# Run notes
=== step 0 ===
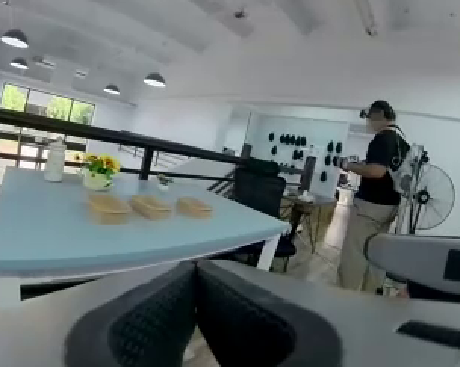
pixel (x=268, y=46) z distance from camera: 413 centimetres.
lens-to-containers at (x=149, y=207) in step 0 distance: 77 centimetres.
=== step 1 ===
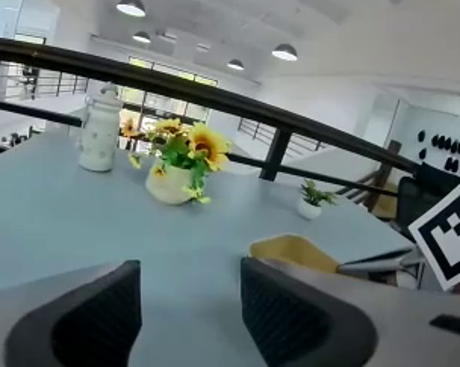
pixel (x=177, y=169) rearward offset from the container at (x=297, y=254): 6 centimetres.
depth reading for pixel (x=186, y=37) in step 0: 441 centimetres.
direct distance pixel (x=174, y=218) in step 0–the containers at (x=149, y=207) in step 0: 13 centimetres.
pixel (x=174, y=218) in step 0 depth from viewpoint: 87 centimetres.
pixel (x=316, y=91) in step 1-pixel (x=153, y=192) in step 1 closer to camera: Pixel (x=153, y=192) in step 1.
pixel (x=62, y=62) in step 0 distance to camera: 460 centimetres.
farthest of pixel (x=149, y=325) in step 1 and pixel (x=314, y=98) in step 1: Pixel (x=314, y=98) in step 1.
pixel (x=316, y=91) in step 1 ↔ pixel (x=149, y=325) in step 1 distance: 551 centimetres.
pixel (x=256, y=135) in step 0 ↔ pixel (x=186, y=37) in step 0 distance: 324 centimetres.
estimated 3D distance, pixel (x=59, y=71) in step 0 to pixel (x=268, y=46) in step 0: 546 centimetres.
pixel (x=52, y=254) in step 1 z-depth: 22 centimetres.
